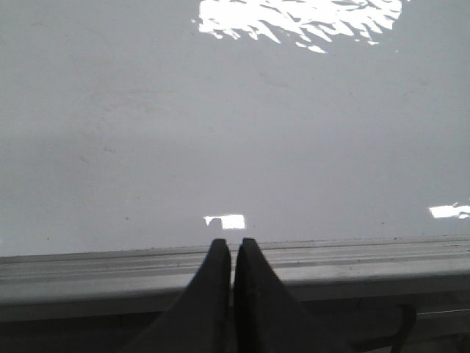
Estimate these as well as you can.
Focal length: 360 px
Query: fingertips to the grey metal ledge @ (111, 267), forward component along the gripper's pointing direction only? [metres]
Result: 0.039 metres
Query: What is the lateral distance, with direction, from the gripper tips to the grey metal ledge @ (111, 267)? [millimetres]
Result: 54 millimetres left
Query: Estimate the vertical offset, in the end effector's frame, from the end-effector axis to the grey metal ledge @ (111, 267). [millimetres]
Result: 29 millimetres down
